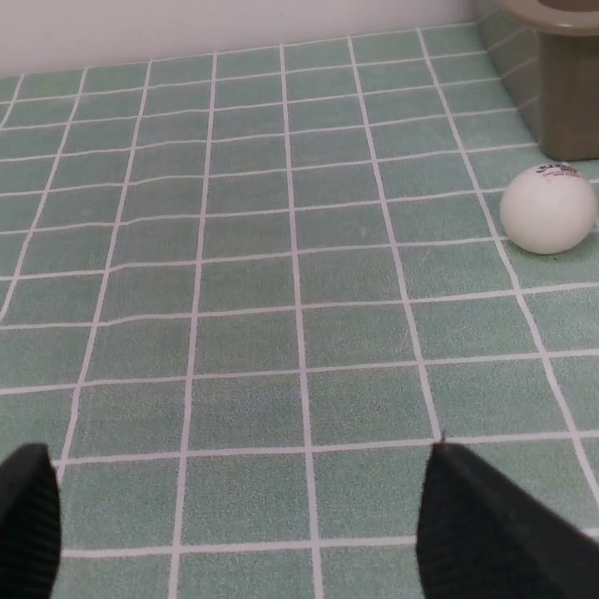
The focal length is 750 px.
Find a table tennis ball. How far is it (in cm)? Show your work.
Position in the image: (547, 198)
Edge pixels: (549, 164), (549, 253)
Size in pixels = 253 - 164 = 89 px
True size ≈ 3.9 cm
Distance = focal length × true size / size in pixels = 750 × 3.9 / 89 = 32.9 cm
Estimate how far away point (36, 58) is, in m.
0.569
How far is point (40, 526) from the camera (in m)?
0.106
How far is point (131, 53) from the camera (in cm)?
56.6
